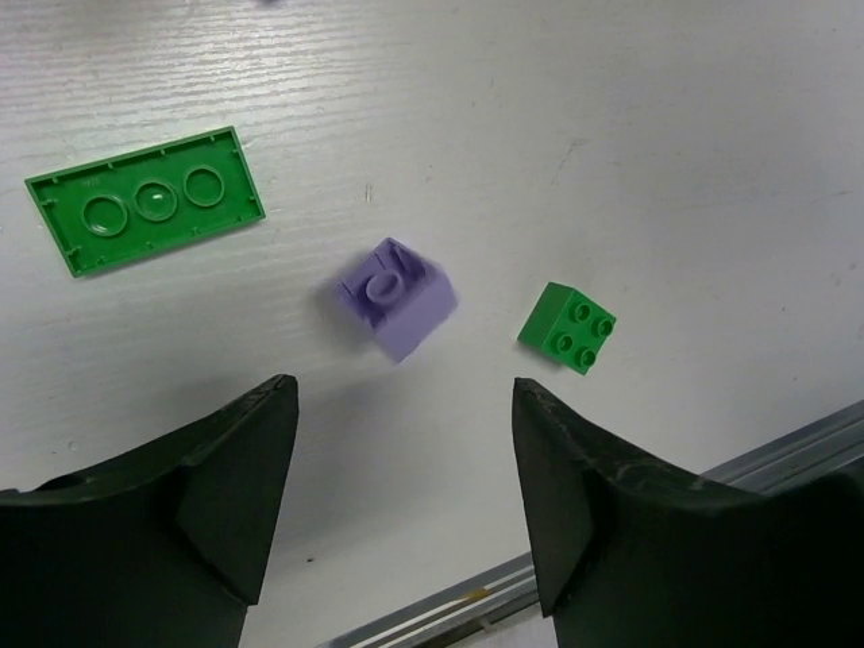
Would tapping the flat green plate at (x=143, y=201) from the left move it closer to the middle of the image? Yes
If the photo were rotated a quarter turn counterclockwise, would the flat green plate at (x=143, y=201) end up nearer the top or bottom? Bottom
